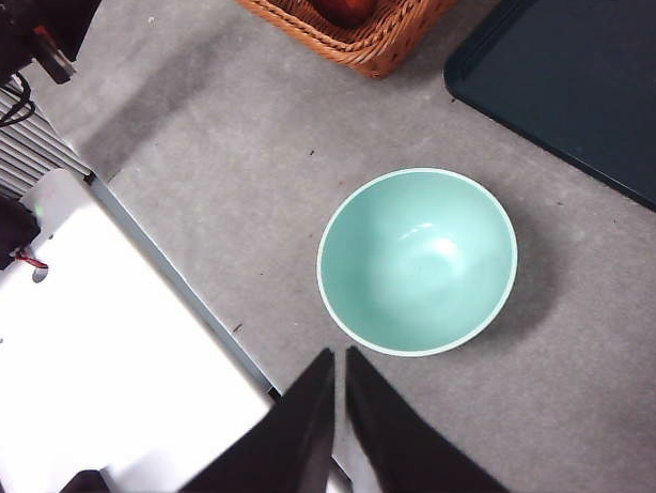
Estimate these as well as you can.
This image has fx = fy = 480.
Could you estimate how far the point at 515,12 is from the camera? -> Looks like 15.2 inches.
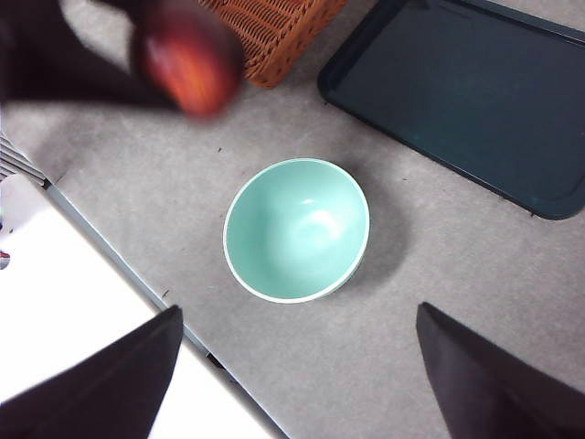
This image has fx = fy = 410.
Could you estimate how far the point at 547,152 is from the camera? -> Looks like 13.1 inches.
